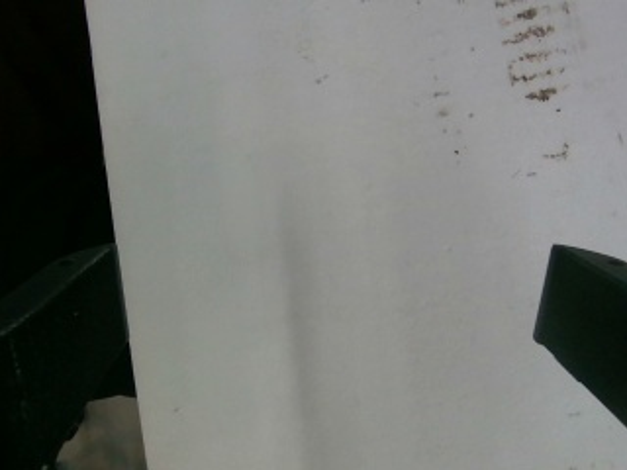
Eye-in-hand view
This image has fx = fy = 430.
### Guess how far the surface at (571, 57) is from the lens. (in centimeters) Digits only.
23.5

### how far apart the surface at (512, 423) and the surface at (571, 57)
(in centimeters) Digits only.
19.6

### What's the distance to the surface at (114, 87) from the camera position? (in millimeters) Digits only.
225

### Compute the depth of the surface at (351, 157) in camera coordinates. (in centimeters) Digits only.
22.8

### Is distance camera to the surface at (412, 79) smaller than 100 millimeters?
no

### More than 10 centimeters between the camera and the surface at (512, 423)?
yes

